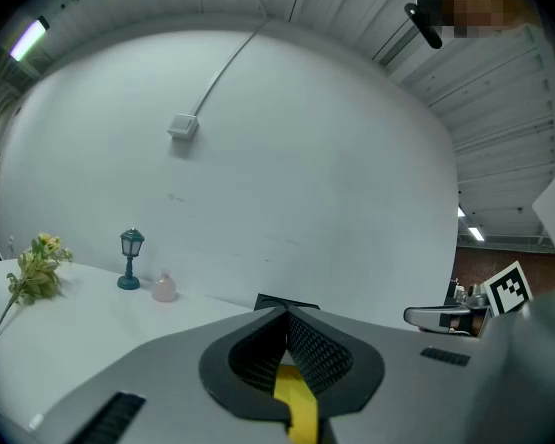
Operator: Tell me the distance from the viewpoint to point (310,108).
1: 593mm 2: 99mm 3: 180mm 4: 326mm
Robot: 1
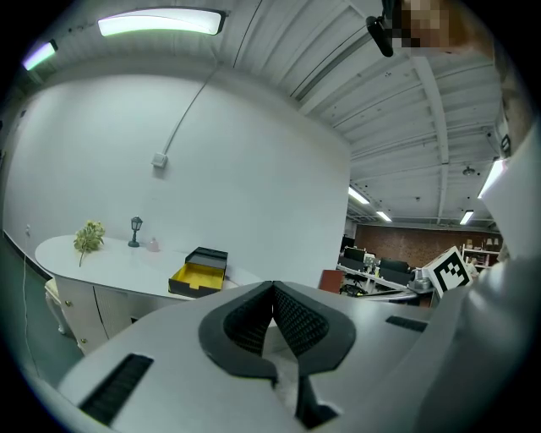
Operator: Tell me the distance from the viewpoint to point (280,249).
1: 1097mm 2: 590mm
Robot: 1
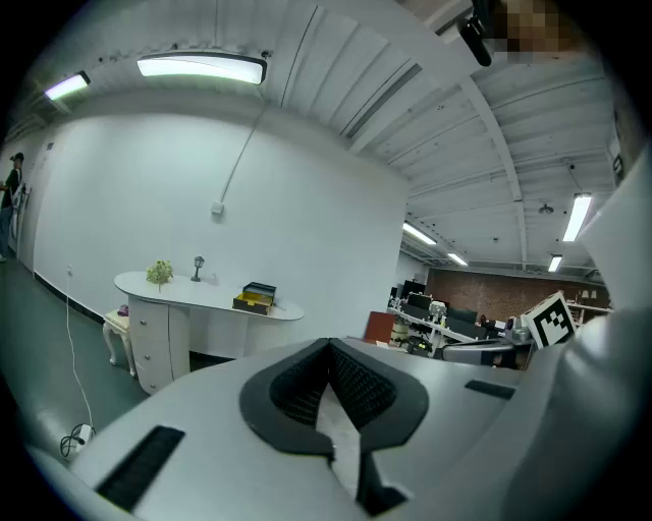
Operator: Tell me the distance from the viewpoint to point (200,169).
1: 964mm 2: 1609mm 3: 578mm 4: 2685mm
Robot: 1
